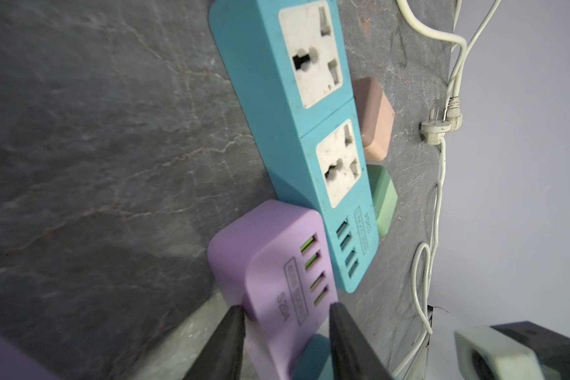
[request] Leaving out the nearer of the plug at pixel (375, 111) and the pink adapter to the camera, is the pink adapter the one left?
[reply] no
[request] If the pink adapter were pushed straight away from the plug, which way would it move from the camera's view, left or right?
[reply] left
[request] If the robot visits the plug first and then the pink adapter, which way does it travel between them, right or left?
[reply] left
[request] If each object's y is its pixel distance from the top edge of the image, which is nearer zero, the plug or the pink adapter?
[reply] the plug
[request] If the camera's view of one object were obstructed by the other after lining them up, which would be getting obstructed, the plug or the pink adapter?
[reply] the plug
